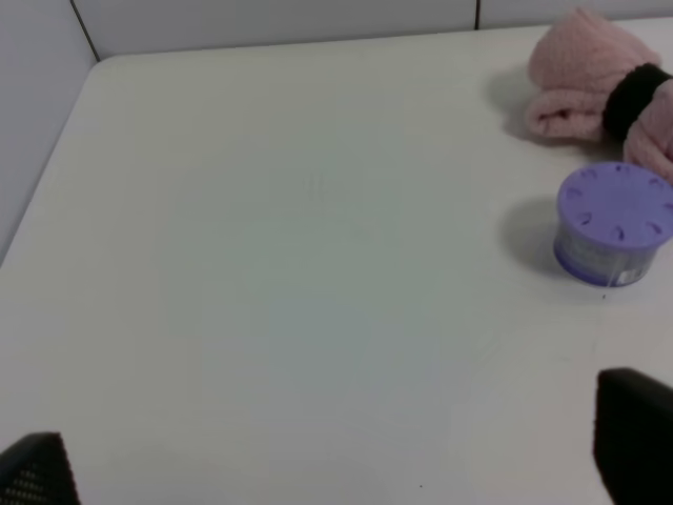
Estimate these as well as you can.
(1) Work out how far the spot at pixel (x=158, y=35) is from the spot at pixel (x=450, y=97). Measure in cm. Digits only.
Solution: 31.8
(2) What's the depth of the spot at pixel (x=588, y=431) in this frame in cm? Digits only.
Solution: 37.6
(3) Are the camera and the spot at pixel (x=9, y=93) separated by more than 100 centimetres?
Solution: Nope
(4) Depth reading at the spot at pixel (x=532, y=387) in cm? Digits only.
Solution: 39.7
